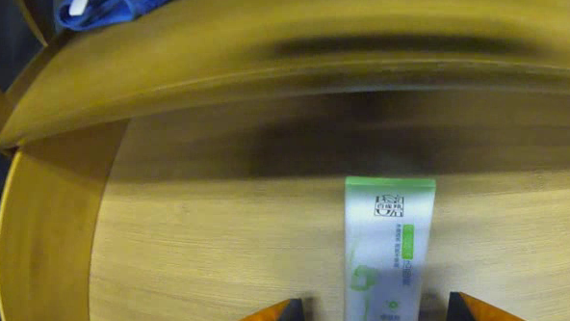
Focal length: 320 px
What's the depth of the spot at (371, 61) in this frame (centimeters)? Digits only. 10.7
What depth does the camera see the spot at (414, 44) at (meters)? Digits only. 0.105
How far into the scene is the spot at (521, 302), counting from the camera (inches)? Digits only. 5.3
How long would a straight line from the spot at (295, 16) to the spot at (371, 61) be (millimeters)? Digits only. 54
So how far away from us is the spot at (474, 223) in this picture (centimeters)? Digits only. 17.2
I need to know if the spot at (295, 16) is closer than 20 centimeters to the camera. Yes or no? yes
